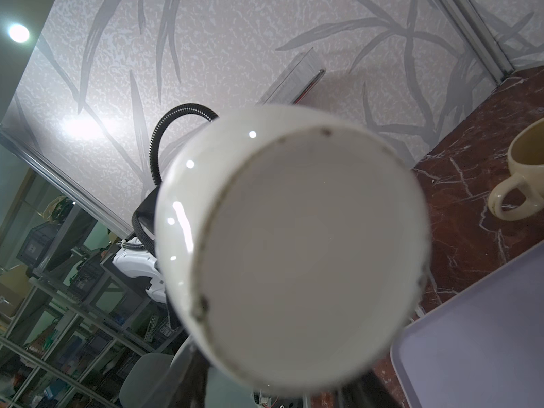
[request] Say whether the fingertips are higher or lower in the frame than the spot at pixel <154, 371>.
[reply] higher
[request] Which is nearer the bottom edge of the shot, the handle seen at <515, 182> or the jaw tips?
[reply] the jaw tips
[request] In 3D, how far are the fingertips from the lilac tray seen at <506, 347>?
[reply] approximately 12.2 inches
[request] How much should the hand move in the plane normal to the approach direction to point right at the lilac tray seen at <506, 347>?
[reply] right by 10.1 inches, down by 5.8 inches
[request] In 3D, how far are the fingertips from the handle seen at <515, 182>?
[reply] approximately 13.9 inches
